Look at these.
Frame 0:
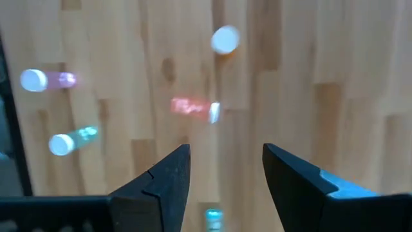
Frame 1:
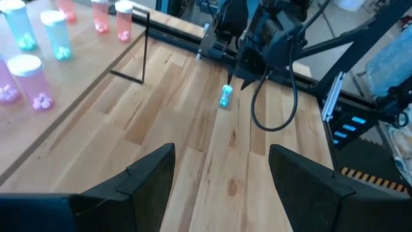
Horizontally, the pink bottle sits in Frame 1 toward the left.
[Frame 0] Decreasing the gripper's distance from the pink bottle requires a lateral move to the left.
